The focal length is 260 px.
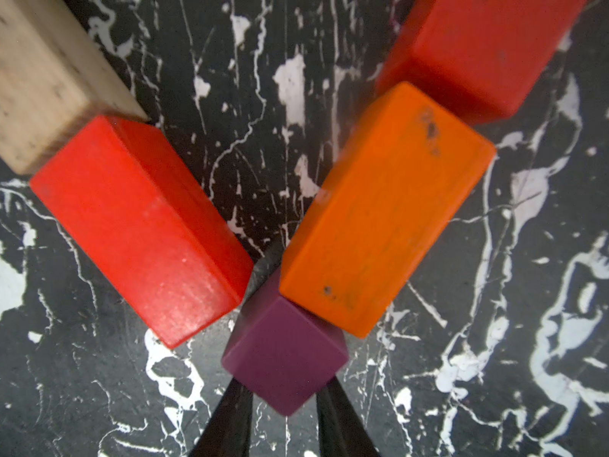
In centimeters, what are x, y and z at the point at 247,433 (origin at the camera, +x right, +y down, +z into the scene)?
(-1.9, 6.3, 8.3)

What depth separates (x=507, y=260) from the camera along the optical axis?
0.106 meters

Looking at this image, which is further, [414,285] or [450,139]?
[414,285]

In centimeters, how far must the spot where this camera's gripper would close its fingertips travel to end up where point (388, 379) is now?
4.9

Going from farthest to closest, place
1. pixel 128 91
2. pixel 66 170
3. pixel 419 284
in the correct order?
pixel 419 284 → pixel 128 91 → pixel 66 170

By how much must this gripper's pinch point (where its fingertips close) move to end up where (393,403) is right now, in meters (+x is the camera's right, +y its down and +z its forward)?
(0.046, 0.023, 0.025)

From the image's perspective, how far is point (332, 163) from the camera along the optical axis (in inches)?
3.72

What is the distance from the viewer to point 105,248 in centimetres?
6.8

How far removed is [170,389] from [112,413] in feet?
0.108

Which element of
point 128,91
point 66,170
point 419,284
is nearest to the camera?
point 66,170

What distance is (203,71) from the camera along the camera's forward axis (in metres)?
0.086

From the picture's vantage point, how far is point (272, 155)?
0.305ft

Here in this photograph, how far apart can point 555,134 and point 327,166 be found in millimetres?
80

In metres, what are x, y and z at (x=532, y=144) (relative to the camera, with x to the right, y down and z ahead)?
(0.080, -0.028, 0.096)

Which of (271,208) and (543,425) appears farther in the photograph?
(543,425)

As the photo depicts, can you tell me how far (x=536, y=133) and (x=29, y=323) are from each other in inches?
8.40

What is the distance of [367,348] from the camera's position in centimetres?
11.2

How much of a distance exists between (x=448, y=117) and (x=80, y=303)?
0.481ft

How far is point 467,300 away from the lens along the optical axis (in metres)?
0.109

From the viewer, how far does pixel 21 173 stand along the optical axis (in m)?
0.064

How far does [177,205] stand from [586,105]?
0.451 ft

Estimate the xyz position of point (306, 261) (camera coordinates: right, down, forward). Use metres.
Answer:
(0.000, 0.008, 0.071)

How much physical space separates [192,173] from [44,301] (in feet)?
0.279

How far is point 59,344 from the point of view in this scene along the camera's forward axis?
10.6cm

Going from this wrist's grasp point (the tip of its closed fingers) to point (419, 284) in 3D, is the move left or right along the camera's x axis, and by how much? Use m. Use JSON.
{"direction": "right", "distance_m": 0.052}

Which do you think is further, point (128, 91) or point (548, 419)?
point (548, 419)

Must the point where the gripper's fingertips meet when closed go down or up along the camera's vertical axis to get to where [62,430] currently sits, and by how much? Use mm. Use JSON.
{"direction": "down", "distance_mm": 41}
